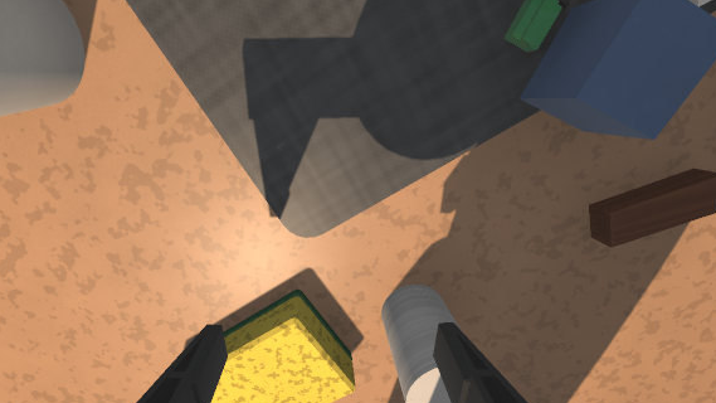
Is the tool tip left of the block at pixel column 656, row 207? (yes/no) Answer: yes
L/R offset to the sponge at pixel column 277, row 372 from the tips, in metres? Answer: Best guess: 0.026 metres to the left.
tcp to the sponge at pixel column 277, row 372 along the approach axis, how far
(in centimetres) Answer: It's 3.2 centimetres.
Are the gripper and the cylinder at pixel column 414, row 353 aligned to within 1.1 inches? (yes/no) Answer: no
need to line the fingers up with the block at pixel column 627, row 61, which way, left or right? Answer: Looks like right.
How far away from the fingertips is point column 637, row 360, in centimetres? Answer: Point column 637, row 360 is 21.6 centimetres away.
